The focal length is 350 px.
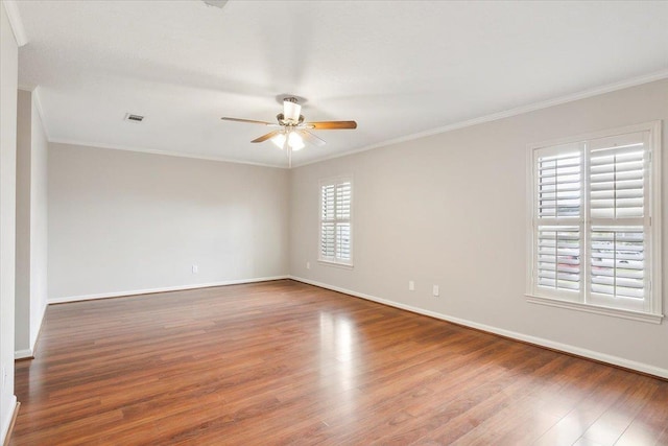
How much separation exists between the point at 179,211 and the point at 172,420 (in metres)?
4.62

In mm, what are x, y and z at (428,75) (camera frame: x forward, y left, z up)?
(2916, -795, 1238)

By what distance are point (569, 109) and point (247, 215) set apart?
5509 millimetres

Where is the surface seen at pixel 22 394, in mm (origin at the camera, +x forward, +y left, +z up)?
(2484, 2233, -1227)

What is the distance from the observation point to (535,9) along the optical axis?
2025mm

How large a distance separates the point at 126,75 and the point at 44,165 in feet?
8.74

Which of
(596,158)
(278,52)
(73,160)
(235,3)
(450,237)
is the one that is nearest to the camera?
(235,3)

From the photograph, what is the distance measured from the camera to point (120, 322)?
4312 millimetres

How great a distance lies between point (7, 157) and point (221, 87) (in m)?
1.67

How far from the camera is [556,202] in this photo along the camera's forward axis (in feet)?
11.1

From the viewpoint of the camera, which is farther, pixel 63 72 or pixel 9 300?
pixel 63 72

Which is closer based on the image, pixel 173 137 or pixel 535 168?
pixel 535 168

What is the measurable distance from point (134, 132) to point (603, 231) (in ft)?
18.4

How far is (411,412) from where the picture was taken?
2293 millimetres

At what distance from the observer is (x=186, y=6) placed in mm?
2008

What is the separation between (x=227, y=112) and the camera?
3896mm

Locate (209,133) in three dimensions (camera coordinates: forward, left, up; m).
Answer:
(4.83, 1.74, 1.25)

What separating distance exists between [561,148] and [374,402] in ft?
9.57

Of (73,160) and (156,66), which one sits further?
(73,160)

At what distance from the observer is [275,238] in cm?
738

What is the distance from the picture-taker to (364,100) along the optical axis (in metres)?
3.52

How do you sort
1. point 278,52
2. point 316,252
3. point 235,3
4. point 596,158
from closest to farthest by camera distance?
point 235,3
point 278,52
point 596,158
point 316,252

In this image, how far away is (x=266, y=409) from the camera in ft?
7.61
